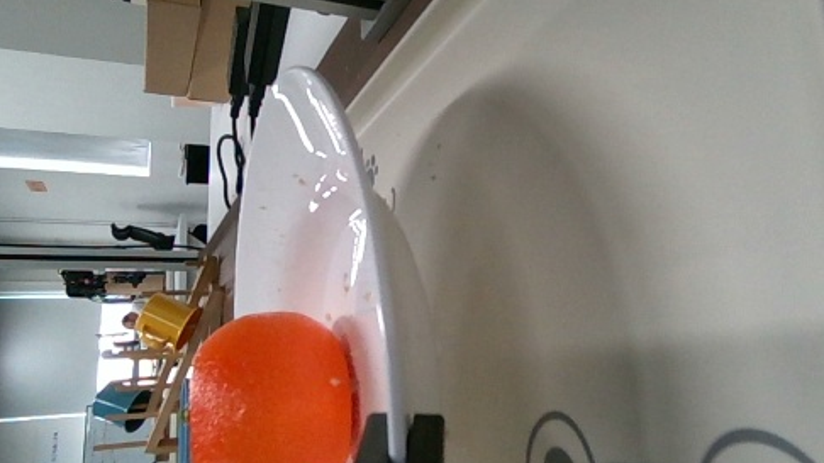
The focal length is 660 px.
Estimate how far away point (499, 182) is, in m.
0.22
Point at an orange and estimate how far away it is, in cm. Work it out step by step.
Pixel: (272, 379)
Opposite edges: (190, 411), (355, 411)
Span in pixels = 355 − 190 = 165 px
Real span ≈ 5.6 cm
Depth = focal length × real span ÷ span in pixels = 660 × 5.6 ÷ 165 = 22.4 cm
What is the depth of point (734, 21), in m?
0.13
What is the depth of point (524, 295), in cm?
20.1
